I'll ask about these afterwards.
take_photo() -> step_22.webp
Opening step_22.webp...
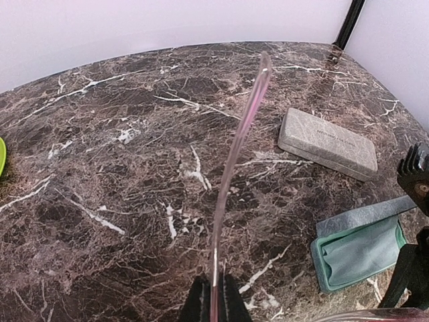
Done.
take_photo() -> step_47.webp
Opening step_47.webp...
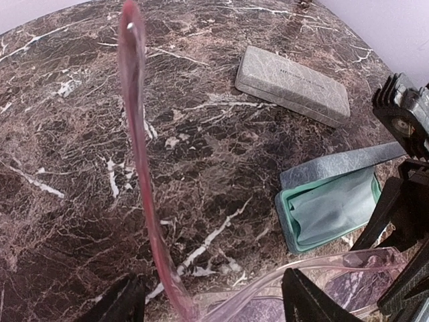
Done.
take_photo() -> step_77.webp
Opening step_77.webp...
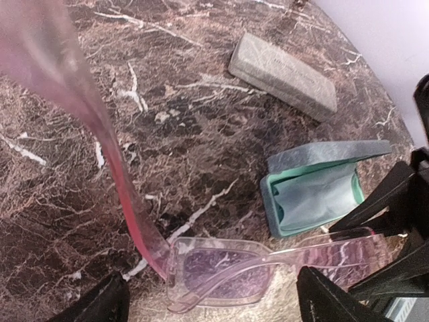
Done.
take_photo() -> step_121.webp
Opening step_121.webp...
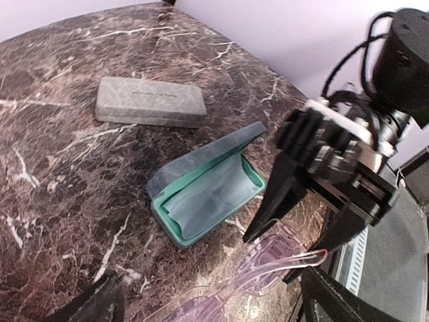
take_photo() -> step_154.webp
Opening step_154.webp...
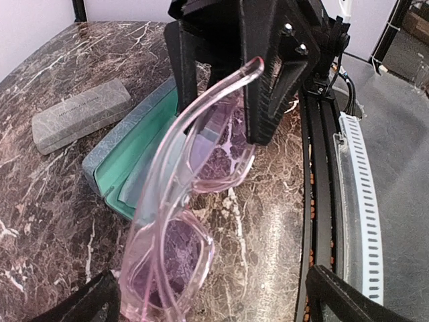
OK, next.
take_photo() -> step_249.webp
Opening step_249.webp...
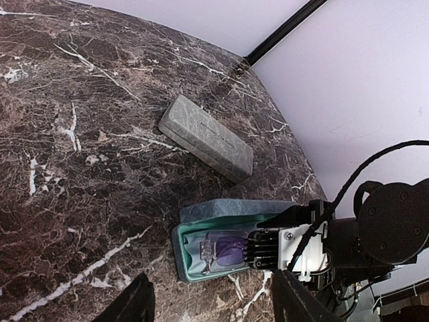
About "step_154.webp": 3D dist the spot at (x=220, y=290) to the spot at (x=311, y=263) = 11.0 centimetres
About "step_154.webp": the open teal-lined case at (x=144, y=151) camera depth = 27.8 centimetres
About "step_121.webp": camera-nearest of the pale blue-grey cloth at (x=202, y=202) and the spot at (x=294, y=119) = The spot at (x=294, y=119)
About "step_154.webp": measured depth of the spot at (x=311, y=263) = 23.1 centimetres
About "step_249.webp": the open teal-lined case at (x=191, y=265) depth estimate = 23.5 centimetres
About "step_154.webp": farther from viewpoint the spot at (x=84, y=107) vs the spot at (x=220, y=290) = The spot at (x=84, y=107)
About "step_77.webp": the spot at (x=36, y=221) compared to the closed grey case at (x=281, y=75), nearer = The spot at (x=36, y=221)
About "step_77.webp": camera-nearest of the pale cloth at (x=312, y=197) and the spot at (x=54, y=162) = The spot at (x=54, y=162)
